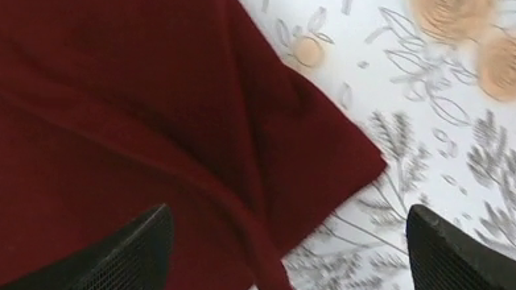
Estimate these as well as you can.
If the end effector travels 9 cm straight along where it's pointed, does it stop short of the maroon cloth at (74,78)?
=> No.
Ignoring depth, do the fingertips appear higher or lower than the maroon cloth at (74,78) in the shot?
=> Lower.
